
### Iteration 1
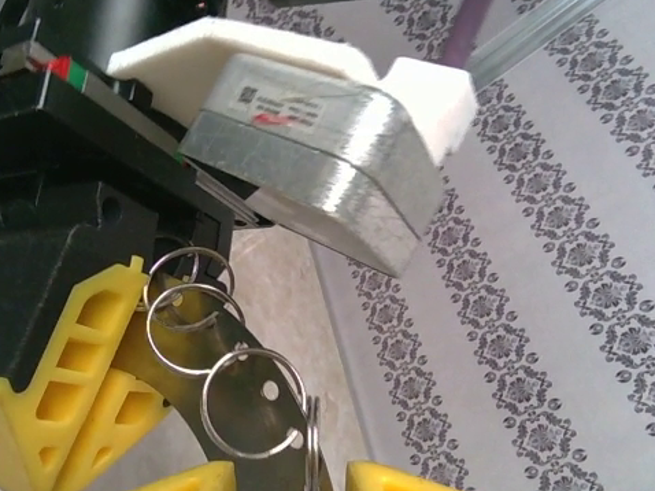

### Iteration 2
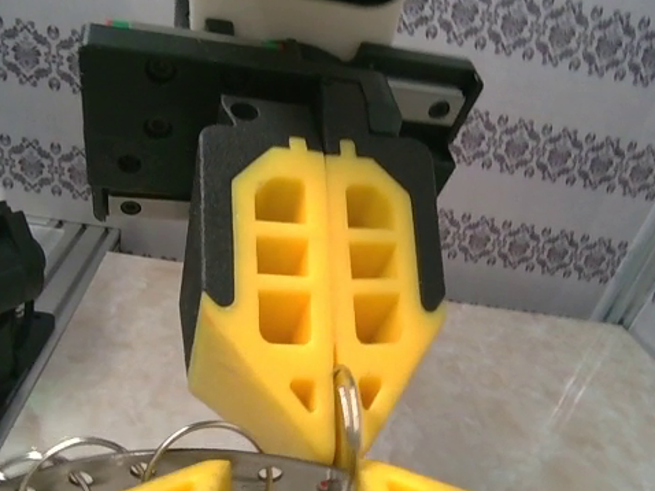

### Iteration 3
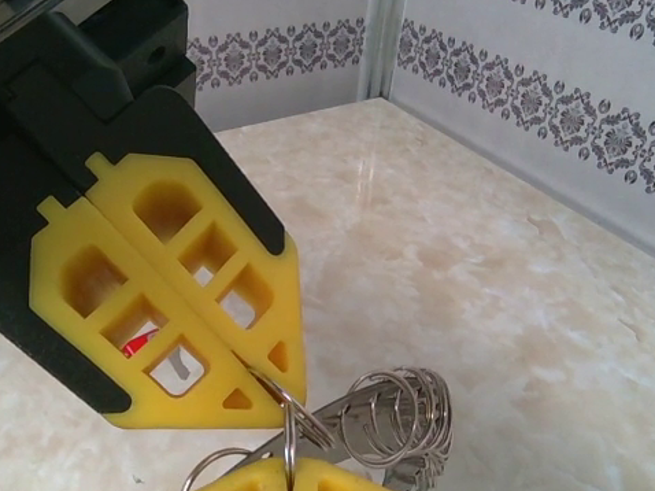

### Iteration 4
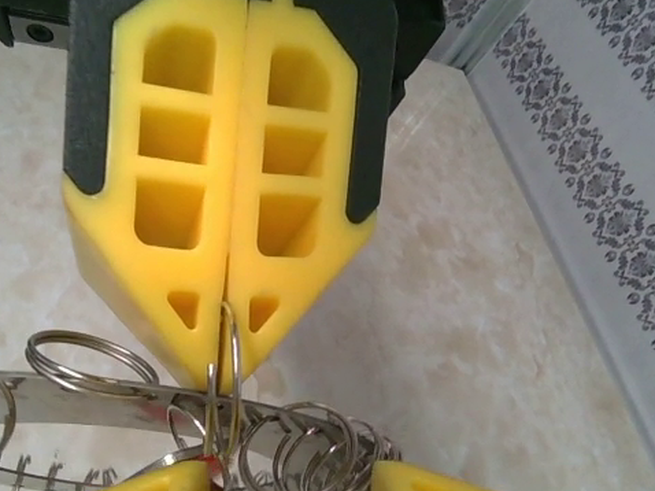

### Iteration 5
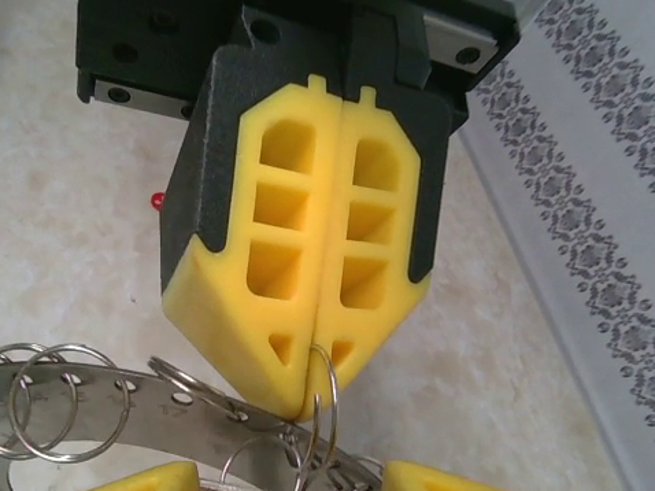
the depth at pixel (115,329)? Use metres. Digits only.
0.393
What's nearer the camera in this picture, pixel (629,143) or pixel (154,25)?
pixel (154,25)
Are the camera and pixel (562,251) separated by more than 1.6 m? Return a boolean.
false
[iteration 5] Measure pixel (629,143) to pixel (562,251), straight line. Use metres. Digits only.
0.155
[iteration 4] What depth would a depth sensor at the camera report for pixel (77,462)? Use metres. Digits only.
0.314
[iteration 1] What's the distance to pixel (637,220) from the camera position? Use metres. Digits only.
0.653
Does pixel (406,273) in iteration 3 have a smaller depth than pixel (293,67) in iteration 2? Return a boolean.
false
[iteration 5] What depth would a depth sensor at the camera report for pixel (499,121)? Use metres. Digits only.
0.889
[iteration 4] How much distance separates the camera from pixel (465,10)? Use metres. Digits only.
0.881
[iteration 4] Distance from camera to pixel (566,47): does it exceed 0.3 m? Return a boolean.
true
